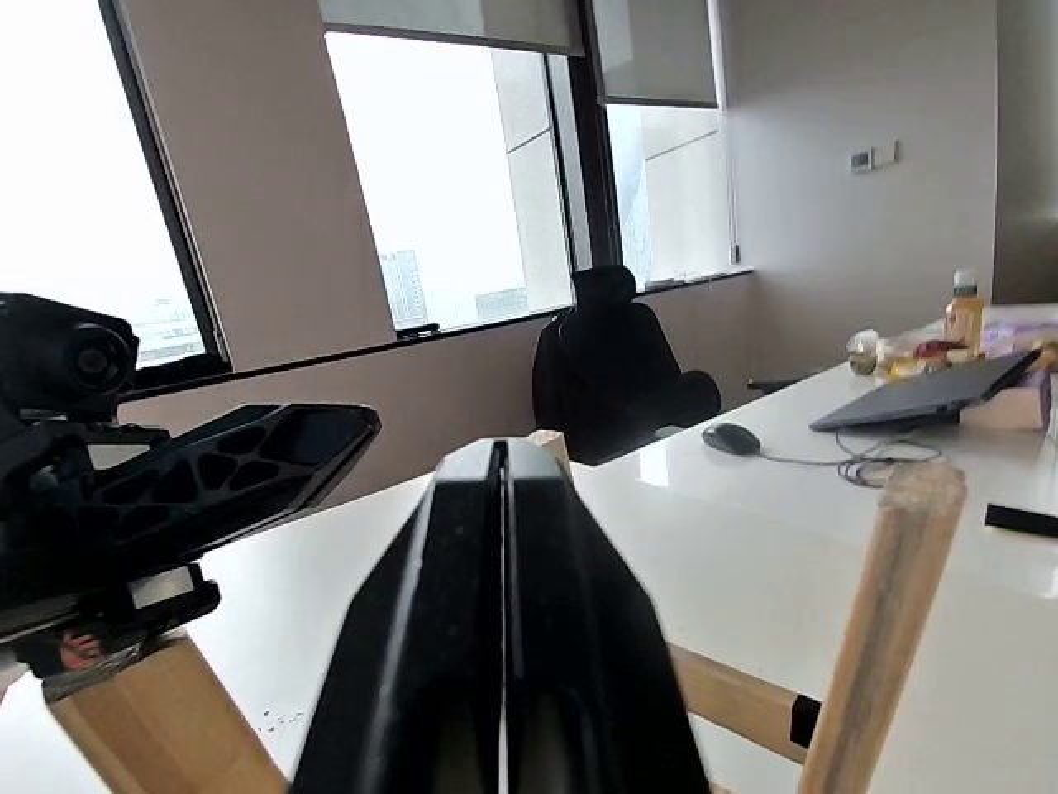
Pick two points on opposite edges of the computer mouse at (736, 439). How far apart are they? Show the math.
Real size ≈ 9.1 cm
Edge pixels: (703, 431), (761, 446)
Size in the image = √((761 - 703)² + (446 - 431)²) = 60 px
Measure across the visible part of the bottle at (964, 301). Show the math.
Real size ≈ 14.5 cm
Edge pixels: (961, 343), (967, 269)
Size in the image = √((967 - 961)² + (343 - 269)²) = 74 px
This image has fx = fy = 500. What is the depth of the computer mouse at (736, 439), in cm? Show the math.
Distance from the camera = focal length · real size / size in the image = 500 · 9.1 / 60 = 75.8 cm
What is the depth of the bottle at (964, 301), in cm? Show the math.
Distance from the camera = focal length · real size / size in the image = 500 · 14.5 / 74 = 98.0 cm
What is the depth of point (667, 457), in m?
0.796
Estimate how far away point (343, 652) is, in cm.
6.0
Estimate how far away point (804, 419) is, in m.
0.859
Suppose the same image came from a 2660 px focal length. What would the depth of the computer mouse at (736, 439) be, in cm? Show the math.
Distance from the camera = focal length · real size / size in the image = 2660 · 9.1 / 60 = 403.4 cm
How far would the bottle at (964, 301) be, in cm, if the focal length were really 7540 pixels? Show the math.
Distance from the camera = focal length · real size / size in the image = 7540 · 14.5 / 74 = 1477.4 cm
